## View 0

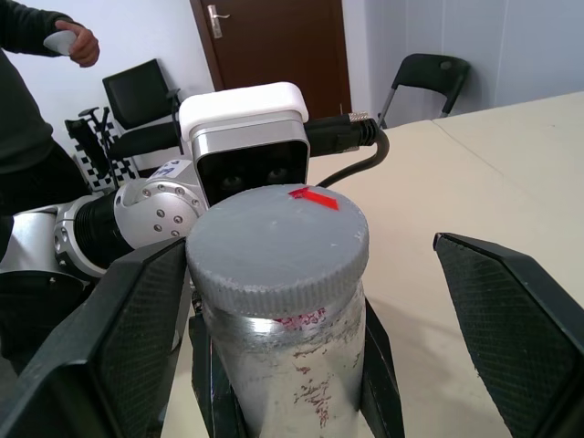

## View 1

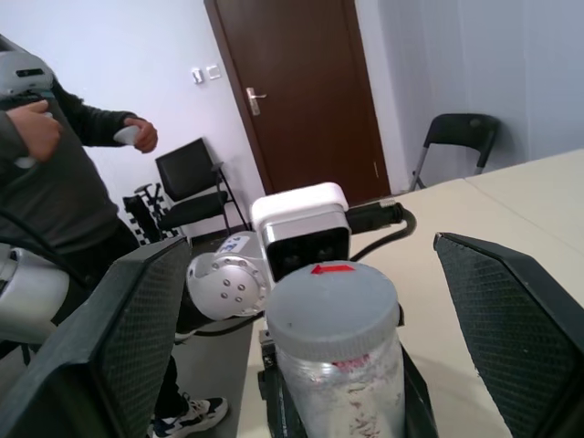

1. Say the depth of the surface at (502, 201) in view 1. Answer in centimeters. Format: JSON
{"answer_cm": 58.6}
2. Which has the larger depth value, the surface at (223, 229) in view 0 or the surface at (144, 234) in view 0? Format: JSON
{"answer": "surface at (144, 234) in view 0"}
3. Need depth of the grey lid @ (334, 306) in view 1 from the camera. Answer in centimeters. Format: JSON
{"answer_cm": 13.3}
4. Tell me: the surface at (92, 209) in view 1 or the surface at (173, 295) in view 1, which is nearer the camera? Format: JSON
{"answer": "surface at (173, 295) in view 1"}
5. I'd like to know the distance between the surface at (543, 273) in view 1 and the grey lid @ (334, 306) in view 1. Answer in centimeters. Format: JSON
{"answer_cm": 7.4}
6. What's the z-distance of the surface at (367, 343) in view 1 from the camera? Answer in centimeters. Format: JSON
{"answer_cm": 11.9}
